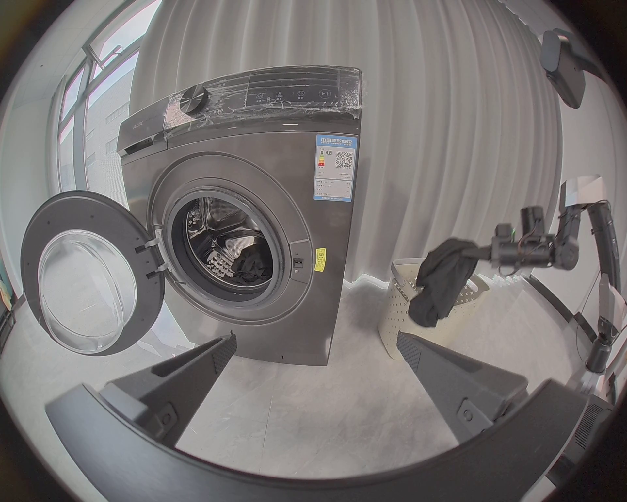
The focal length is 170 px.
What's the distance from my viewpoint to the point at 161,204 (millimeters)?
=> Roughly 316 millimeters
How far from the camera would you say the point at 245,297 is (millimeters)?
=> Roughly 452 millimeters
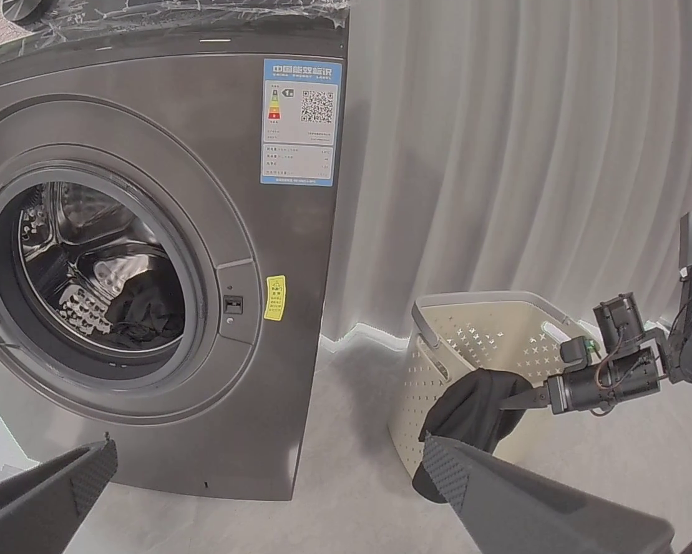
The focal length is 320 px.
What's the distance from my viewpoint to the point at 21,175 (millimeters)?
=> Roughly 224 millimeters
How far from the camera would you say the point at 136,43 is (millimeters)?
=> Roughly 201 millimeters
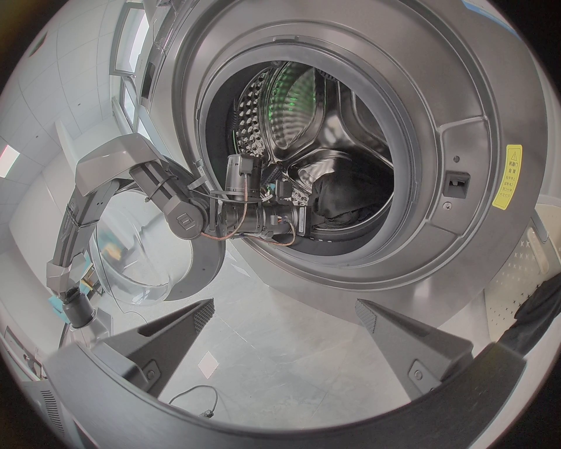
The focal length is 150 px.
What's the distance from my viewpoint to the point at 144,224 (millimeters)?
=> Roughly 252 millimeters
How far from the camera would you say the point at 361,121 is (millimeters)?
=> Roughly 291 millimeters
